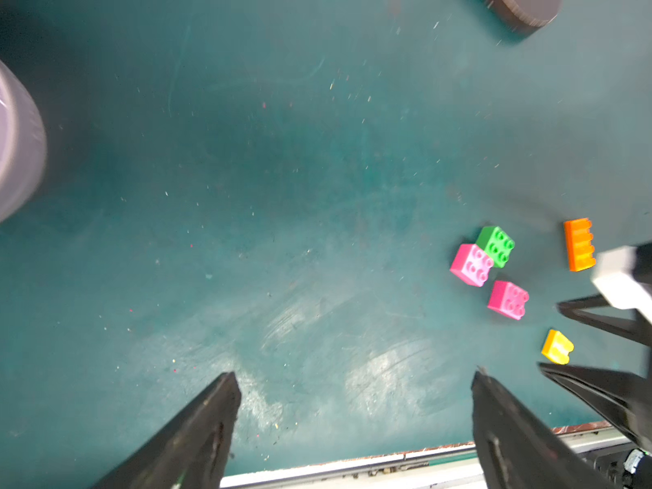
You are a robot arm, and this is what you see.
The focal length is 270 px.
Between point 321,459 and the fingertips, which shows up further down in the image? point 321,459
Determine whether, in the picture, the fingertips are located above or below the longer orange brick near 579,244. below
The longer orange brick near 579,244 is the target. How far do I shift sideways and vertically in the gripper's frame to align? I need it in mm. 297 mm to the right and 87 mm down
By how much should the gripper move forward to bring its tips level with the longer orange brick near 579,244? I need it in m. 0.260 m
